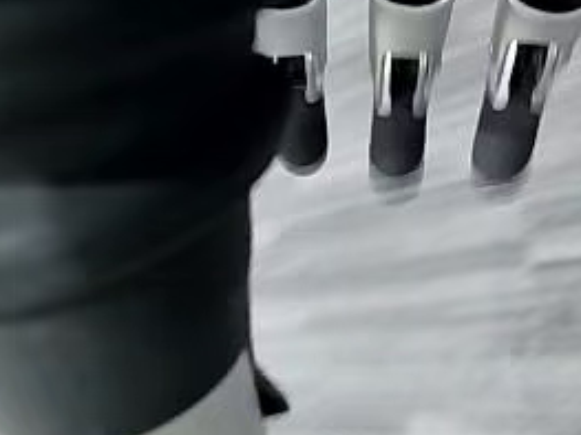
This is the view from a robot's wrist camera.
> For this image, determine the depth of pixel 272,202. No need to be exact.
approx. 0.91 m
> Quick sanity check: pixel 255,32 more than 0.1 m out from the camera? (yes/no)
no
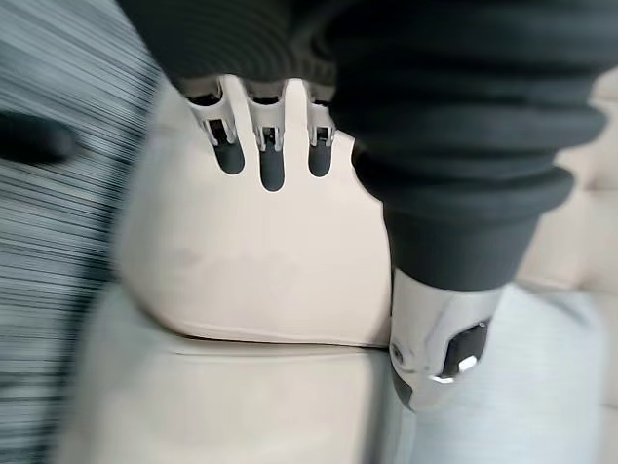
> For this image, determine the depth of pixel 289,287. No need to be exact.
approx. 0.27 m
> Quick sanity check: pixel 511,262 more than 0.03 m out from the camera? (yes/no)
yes
